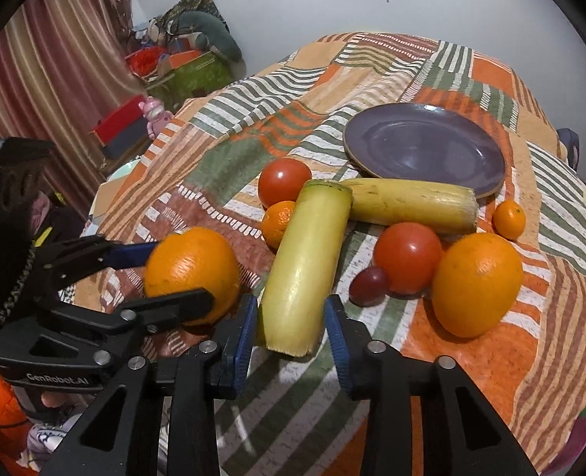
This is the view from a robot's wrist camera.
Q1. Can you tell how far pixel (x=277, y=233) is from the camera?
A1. About 6.5 in.

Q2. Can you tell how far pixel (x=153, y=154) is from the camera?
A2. About 12.8 in.

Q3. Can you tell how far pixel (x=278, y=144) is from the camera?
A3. About 11.4 in.

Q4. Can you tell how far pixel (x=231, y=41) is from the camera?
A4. About 43.1 in.

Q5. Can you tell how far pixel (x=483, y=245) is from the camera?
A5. About 3.8 in.

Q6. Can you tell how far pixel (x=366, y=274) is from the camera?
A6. About 5.1 in.

